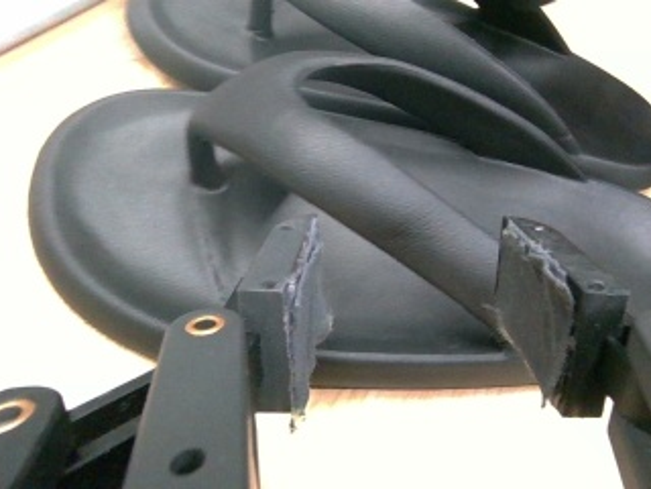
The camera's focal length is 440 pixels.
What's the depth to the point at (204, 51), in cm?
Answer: 21.0 centimeters.
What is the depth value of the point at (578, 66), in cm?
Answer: 24.4 centimeters.
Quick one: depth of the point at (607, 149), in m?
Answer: 0.230 meters.
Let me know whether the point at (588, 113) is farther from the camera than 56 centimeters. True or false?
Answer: False.
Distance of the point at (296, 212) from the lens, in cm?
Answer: 17.4 centimeters.
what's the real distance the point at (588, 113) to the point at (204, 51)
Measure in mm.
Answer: 207 millimeters.
